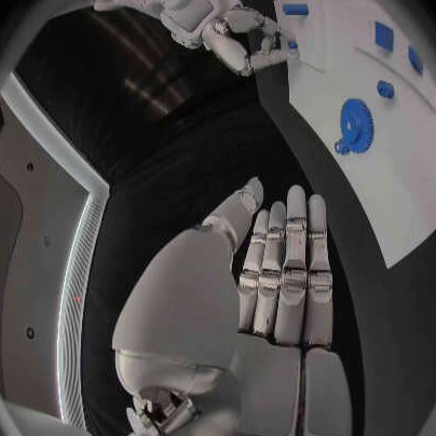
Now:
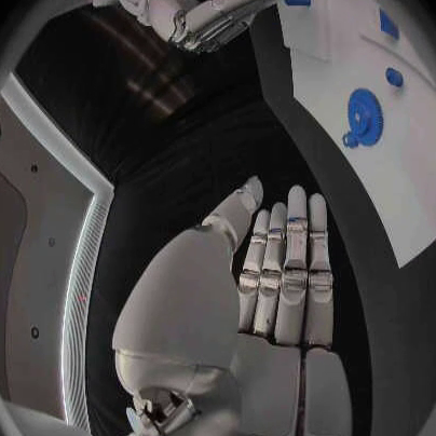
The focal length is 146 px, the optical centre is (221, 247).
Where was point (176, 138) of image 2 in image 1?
[172, 138]
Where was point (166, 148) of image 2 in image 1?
[163, 148]
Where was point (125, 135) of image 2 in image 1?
[122, 134]
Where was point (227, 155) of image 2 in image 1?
[223, 156]
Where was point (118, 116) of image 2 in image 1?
[115, 114]
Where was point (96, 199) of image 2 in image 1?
[91, 197]
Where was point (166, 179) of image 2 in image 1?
[162, 179]
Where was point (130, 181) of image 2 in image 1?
[125, 181]
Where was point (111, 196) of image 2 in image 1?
[107, 196]
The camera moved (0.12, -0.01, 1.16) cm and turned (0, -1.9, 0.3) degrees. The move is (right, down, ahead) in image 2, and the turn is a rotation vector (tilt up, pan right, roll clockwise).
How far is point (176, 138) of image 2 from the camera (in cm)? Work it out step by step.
Match in image 1: (172, 138)
Lens distortion: too large to triangulate
Estimated depth ≈ 131.8 cm
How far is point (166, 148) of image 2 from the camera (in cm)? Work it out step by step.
Match in image 1: (163, 148)
Lens distortion: too large to triangulate
Estimated depth ≈ 137.2 cm
